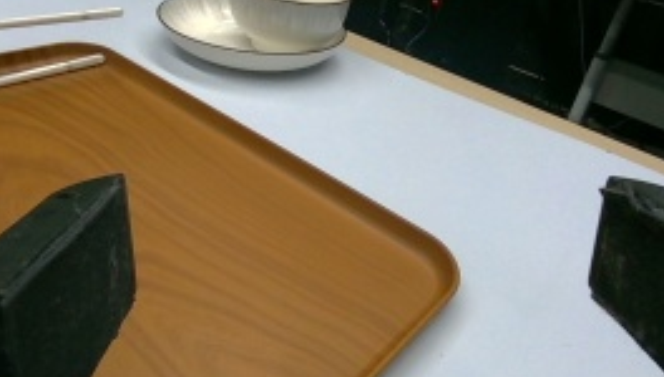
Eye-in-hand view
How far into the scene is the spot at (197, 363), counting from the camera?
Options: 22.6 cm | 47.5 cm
22.6 cm
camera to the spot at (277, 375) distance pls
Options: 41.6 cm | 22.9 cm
22.9 cm
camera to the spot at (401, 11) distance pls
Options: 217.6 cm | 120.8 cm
217.6 cm
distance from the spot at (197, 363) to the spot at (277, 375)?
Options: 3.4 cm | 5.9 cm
3.4 cm
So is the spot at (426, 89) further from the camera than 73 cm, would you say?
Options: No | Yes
No
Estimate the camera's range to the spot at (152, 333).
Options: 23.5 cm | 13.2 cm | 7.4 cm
23.5 cm
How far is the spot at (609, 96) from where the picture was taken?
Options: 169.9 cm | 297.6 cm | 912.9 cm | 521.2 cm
169.9 cm
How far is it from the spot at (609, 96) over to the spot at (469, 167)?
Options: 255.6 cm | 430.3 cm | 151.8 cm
151.8 cm
